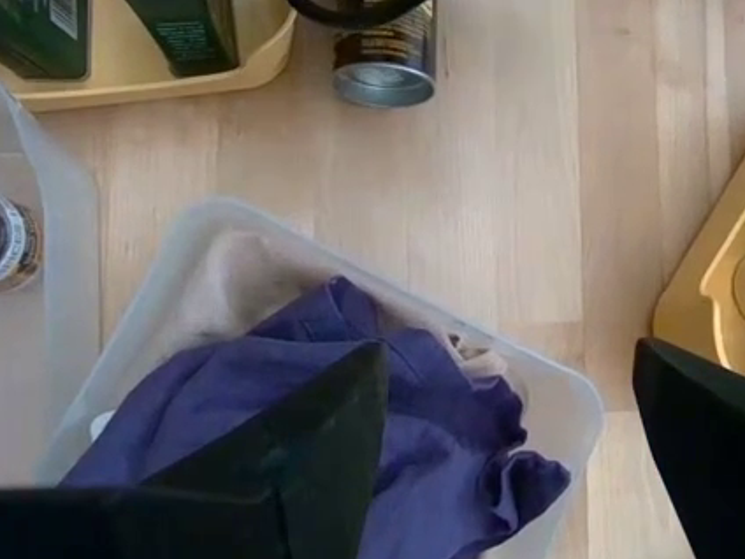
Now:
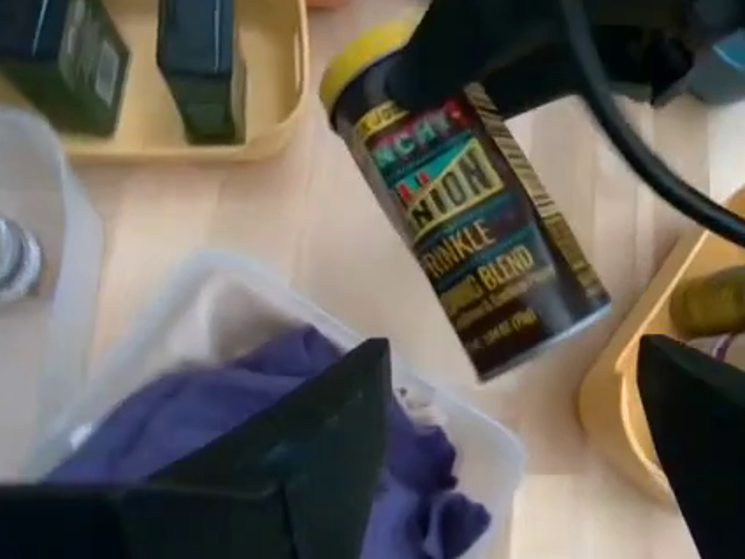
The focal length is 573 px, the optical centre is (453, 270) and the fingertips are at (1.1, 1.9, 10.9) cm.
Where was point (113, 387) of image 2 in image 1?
[128, 368]
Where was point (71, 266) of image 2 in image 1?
[55, 236]
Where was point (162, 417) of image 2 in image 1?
[182, 400]
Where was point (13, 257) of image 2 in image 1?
out of view
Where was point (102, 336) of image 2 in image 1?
[112, 308]
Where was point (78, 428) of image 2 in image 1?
[96, 416]
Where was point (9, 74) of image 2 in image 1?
out of view
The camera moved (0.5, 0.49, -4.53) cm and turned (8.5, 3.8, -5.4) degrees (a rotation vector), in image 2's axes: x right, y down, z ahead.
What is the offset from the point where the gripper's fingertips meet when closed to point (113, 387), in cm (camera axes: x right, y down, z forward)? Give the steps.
Same point in image 1: (128, 368)
Lens distortion: small
Corrected for the turn = (128, 368) rotated by (-8.5, -3.8, 5.4) degrees = (51, 429)
Parallax in x = 51 - 113 = -62 px
Pixels from centre = 51 - 453 = -402 px
Depth = (focal length * move right - pixels from centre * move ahead) / parallax = (573 * 0.5 - (-402) * (-4.53)) / (-62) = (286.5 - 1821.06) / (-62) = -1534.56 / (-62) = 24.8 cm
Right of the camera ~ -14.9 cm
Down from the camera ~ 5.1 cm
From the fingertips = (right, down, depth) - fingertips = (-14.9, 5.1, 24.8) - (1.1, 1.9, 10.9) = (-16.0, 3.2, 13.9) cm
Between the fingers? no
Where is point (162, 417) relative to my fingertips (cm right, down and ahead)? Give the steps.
Same point in image 1: (182, 400)
Lens distortion: small
Corrected for the turn = (182, 400) rotated by (-8.5, -3.8, 5.4) degrees = (104, 469)
Parallax in x = 104 - 162 = -58 px
Pixels from centre = 104 - 453 = -349 px
Depth = (focal length * move right - pixels from centre * move ahead) / parallax = (573 * 0.5 - (-349) * (-4.53)) / (-58) = (286.5 - 1580.97) / (-58) = -1294.47 / (-58) = 22.3 cm
Right of the camera = (x - centre x) * depth / focal length = (162 - 453) * 22.3 / 573 = -11.3 cm
Down from the camera = (y - centre y) * depth / focal length = (417 - 270) * 22.3 / 573 = 5.7 cm
From the fingertips = (right, down, depth) - fingertips = (-11.3, 5.7, 22.3) - (1.1, 1.9, 10.9) = (-12.4, 3.8, 11.4) cm
Between the fingers? no
